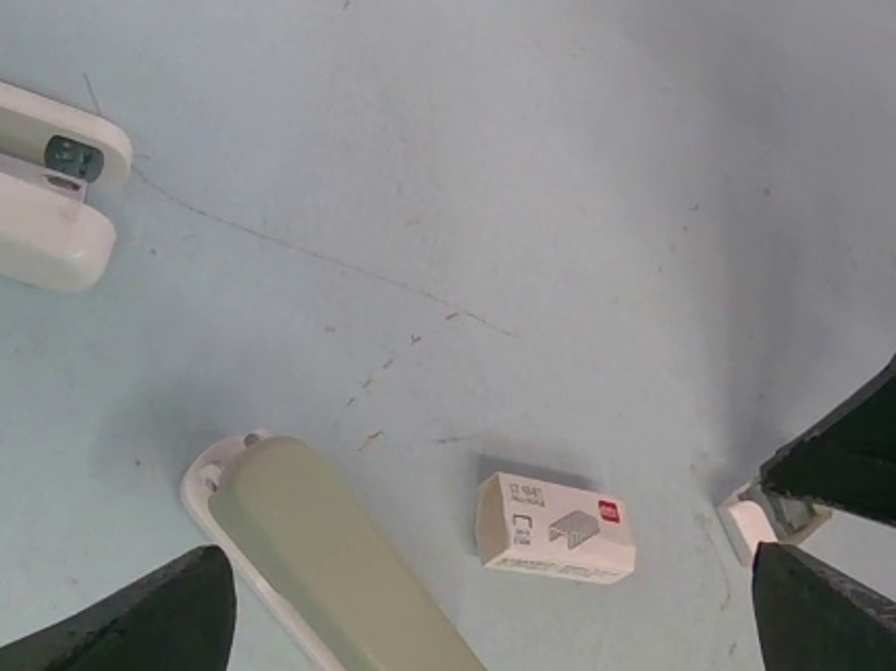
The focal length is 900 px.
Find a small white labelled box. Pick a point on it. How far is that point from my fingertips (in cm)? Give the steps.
Where the fingertips would meet: pixel (492, 568), depth ~ 14.9 cm
Small white labelled box: pixel (554, 530), depth ~ 30.3 cm
Forward = object depth - fingertip depth = 30.3 - 14.9 = 15.4 cm
Right of the fingertips ~ 1.9 cm
Down from the fingertips ~ 0.6 cm
Total distance = sqrt(forward**2 + right**2 + down**2) = sqrt(15.4**2 + 1.9**2 + 0.6**2) = 15.5 cm
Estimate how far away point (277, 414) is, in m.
0.28
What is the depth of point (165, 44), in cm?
29.1
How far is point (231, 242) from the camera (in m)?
0.29
